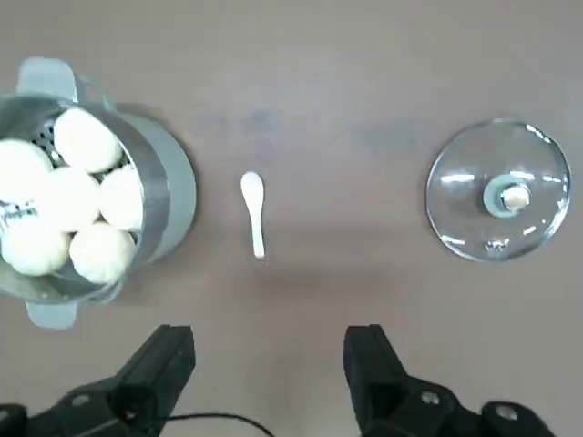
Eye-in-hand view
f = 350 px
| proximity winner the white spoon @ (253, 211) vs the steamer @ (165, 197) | steamer |
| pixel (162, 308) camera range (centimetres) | 63 |
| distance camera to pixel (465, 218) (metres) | 0.59 |
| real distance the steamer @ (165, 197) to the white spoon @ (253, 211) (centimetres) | 18 |
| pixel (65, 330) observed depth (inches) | 25 |
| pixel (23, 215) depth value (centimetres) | 46 |
